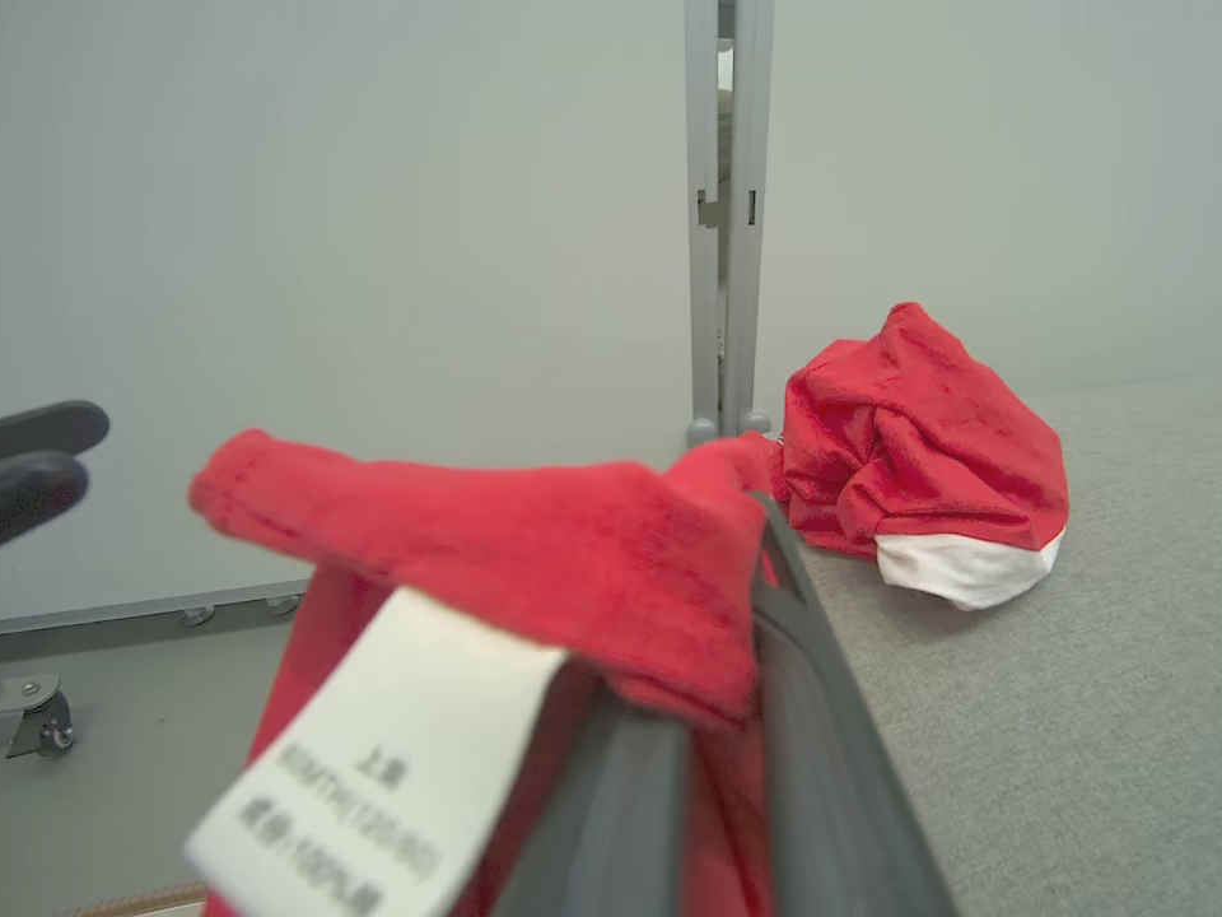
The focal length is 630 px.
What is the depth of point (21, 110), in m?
0.478
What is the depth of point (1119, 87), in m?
0.692
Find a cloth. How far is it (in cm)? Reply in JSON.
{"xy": [922, 473], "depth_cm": 29.2}
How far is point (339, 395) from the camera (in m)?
0.658
